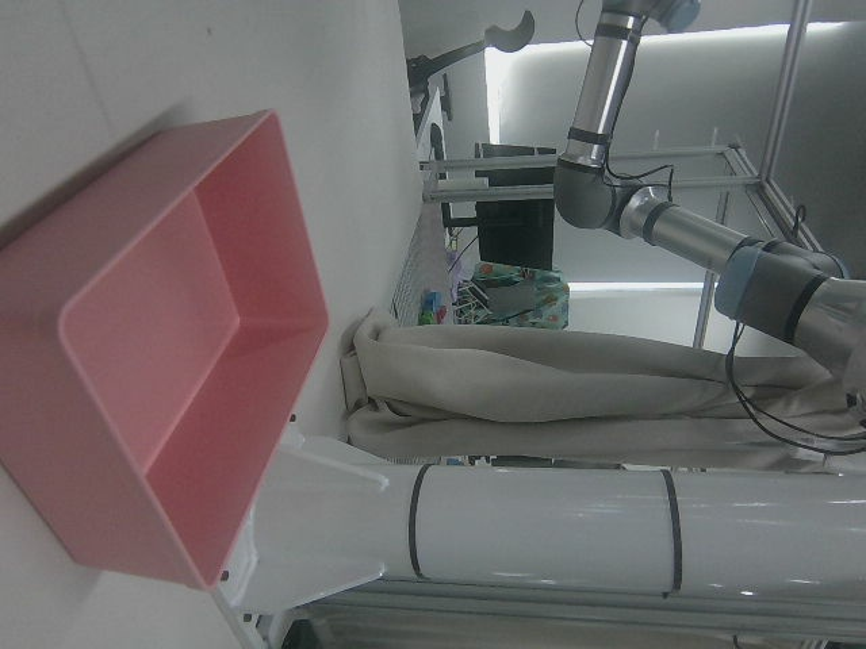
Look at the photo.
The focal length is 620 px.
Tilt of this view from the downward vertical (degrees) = 80°
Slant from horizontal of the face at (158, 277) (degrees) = 1°
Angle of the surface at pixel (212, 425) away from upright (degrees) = 2°
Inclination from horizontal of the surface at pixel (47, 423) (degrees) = 86°
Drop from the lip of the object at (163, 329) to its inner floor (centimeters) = 9.8 centimeters
